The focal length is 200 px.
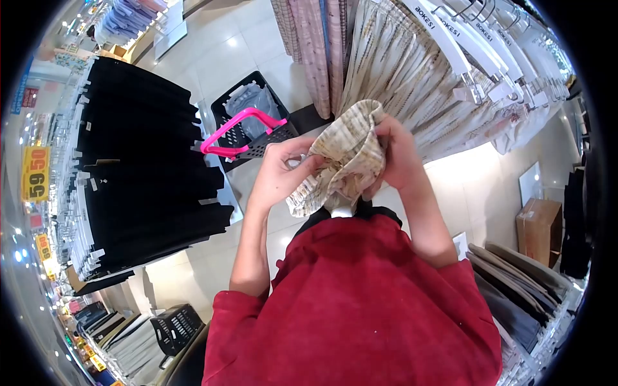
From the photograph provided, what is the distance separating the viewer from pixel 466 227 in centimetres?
122.2

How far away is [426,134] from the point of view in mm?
442

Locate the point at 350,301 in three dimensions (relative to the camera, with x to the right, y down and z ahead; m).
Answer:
(0.074, 0.148, 0.244)

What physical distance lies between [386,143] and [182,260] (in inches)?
82.51

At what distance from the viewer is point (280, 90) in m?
1.412

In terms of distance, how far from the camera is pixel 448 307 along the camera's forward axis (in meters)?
0.176

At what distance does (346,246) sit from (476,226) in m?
1.695

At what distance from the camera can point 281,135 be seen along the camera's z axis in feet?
3.393

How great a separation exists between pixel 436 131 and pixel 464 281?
1.211ft

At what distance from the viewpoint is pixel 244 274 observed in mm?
323

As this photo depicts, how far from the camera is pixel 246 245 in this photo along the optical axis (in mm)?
313

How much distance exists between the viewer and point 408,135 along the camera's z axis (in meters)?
0.210

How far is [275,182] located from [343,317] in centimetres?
20.7

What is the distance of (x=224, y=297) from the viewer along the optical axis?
300 mm

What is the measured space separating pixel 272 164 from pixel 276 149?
2.2 centimetres

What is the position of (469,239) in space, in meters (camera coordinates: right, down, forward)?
(1.490, 0.370, 1.193)

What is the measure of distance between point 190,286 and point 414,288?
2.222m

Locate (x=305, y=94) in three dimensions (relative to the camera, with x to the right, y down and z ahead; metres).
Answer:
(0.057, -0.779, 1.350)
